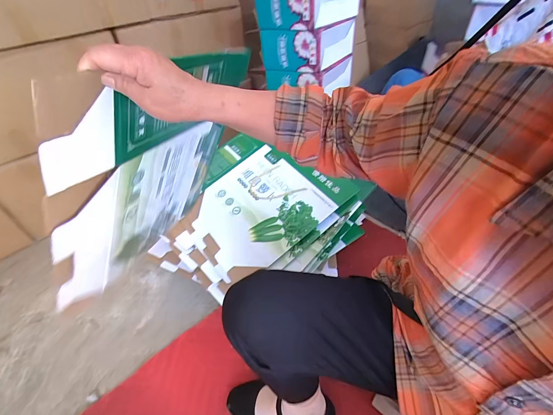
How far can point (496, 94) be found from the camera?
19.6 centimetres

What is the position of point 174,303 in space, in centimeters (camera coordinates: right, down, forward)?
(-32.4, 30.5, 87.0)

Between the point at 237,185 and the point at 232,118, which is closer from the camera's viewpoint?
the point at 232,118

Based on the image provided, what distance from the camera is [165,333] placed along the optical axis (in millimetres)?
798

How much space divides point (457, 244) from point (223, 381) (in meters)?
0.684

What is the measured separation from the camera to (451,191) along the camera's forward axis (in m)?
0.228

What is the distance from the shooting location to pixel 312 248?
76.7cm

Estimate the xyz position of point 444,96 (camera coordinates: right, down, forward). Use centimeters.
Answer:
(13.3, -8.8, 21.7)

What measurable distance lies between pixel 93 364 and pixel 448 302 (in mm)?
894

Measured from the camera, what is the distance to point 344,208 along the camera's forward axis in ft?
2.611

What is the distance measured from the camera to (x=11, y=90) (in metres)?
0.863

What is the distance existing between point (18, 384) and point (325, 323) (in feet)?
2.872

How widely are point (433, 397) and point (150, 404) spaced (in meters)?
0.622

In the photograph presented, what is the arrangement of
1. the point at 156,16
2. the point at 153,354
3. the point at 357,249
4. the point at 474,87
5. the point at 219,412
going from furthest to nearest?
the point at 156,16 → the point at 357,249 → the point at 153,354 → the point at 219,412 → the point at 474,87

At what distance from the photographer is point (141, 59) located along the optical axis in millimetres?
269

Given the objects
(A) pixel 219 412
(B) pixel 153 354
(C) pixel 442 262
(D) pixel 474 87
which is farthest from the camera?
(B) pixel 153 354

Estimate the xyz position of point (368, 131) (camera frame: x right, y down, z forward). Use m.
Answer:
(0.106, -0.087, 0.315)

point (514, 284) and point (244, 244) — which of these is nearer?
point (514, 284)

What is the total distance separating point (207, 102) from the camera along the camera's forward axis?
1.011 ft

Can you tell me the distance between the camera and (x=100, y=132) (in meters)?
0.408

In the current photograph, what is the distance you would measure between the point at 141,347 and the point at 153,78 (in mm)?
766

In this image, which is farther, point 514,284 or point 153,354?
point 153,354

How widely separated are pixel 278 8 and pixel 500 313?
117.5 cm
